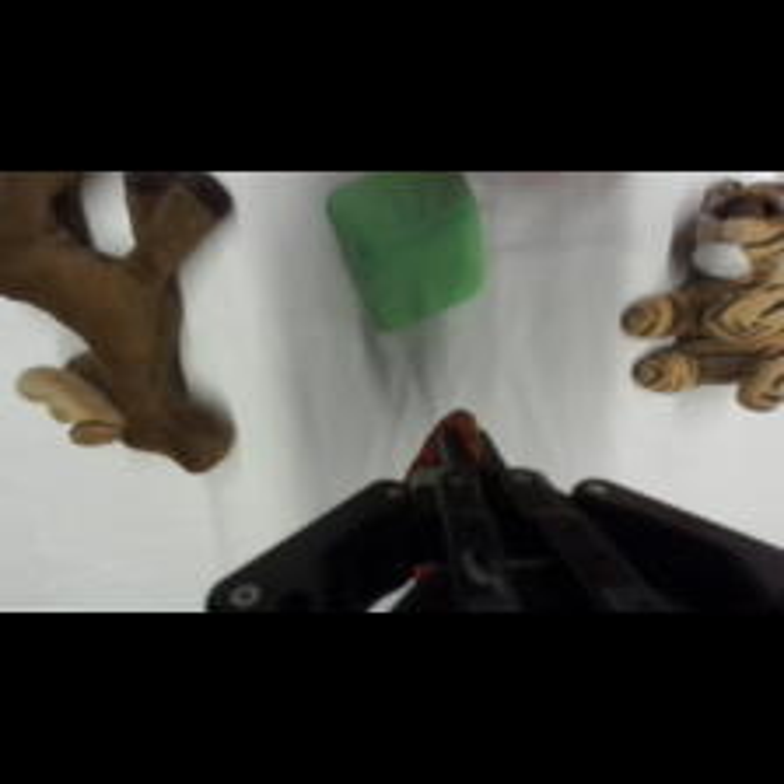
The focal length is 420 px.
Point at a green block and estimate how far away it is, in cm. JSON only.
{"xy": [411, 239], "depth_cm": 24.3}
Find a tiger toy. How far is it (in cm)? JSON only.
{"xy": [729, 323], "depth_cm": 24.6}
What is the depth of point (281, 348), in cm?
30.0
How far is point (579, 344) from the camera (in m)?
0.310
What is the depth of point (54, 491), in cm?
32.3
